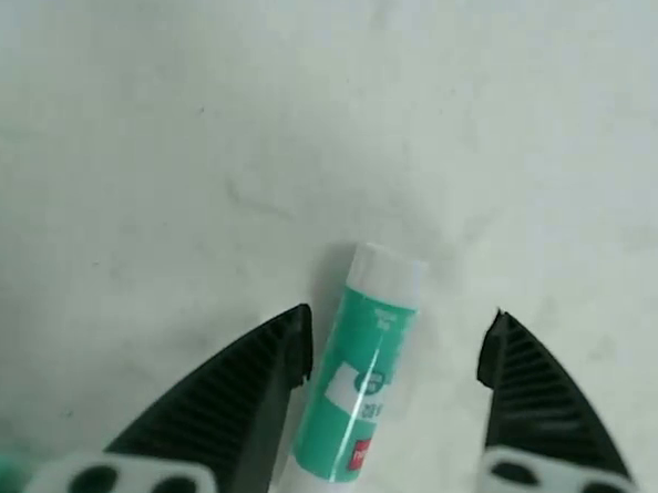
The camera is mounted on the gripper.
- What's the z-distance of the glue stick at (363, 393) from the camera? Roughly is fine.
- About 14 centimetres
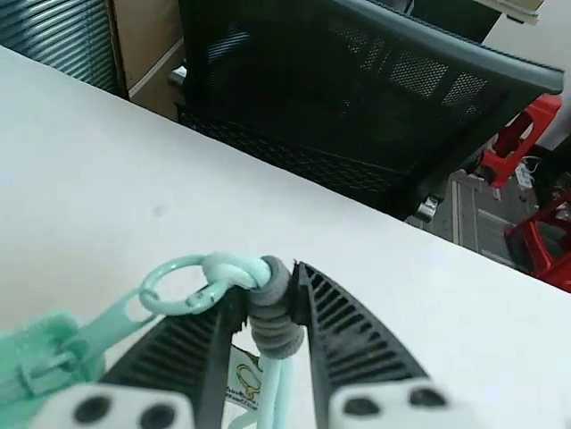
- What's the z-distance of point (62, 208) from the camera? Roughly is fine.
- About 37 centimetres
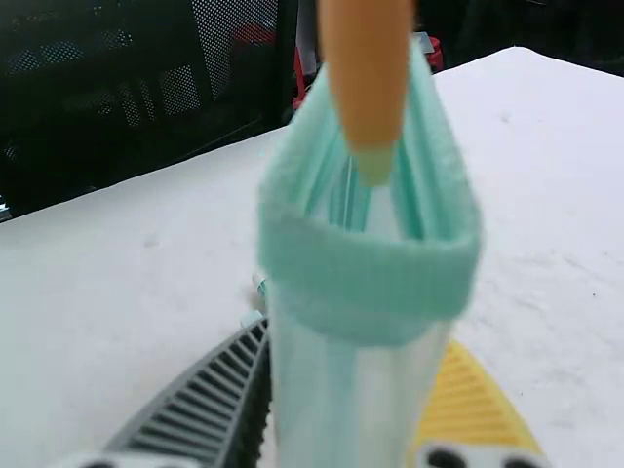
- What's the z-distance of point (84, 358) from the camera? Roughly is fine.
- About 31 centimetres
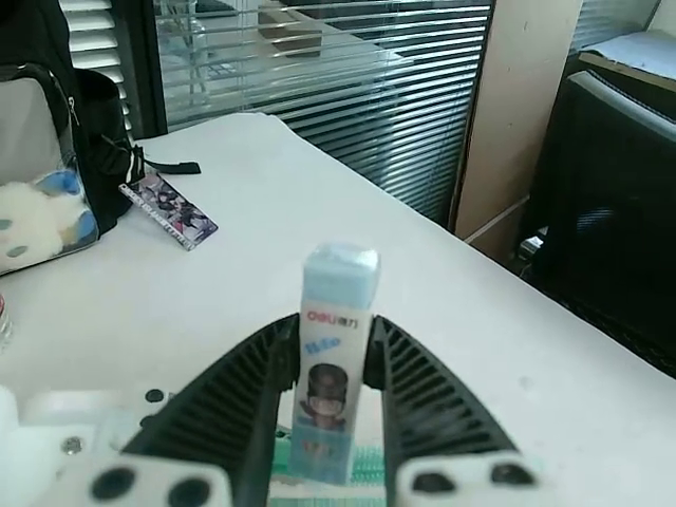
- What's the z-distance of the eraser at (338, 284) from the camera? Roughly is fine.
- About 13 centimetres
